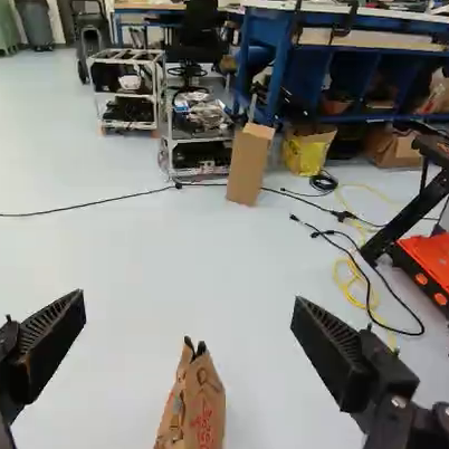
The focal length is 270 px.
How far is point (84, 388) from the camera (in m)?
0.91
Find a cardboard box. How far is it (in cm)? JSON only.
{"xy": [249, 163], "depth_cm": 156.1}
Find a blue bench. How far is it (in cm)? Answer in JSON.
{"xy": [378, 50], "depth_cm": 150.2}
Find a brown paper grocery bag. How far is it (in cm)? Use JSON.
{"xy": [196, 431], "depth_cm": 60.4}
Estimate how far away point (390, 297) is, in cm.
122.4
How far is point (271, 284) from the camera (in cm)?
125.9
